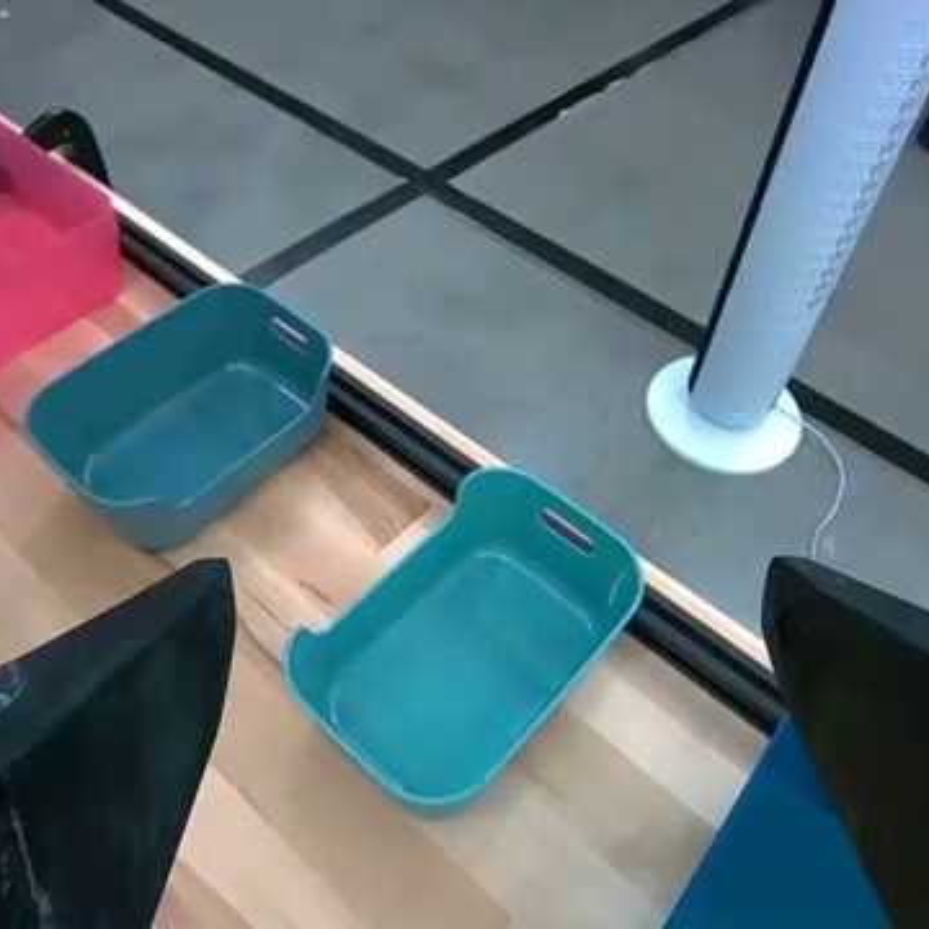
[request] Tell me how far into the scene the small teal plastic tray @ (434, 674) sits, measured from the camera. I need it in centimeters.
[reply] 41.1cm
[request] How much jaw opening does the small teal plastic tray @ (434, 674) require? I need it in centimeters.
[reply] 10.0cm
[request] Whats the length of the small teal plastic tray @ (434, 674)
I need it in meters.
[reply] 0.159m
